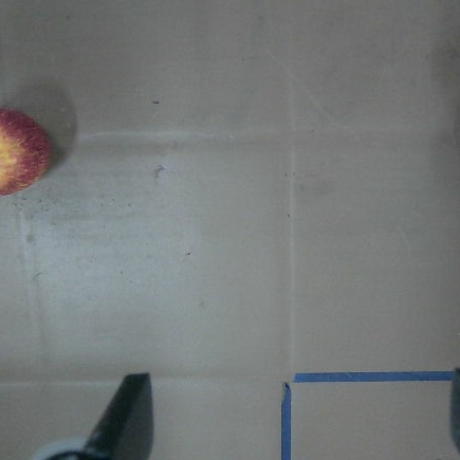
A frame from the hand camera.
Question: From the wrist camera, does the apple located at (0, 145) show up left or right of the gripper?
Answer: Left.

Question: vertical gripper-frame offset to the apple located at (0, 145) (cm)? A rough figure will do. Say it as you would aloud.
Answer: Up eight centimetres.

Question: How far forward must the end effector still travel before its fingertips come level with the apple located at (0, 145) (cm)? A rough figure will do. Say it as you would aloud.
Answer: Twenty-three centimetres.

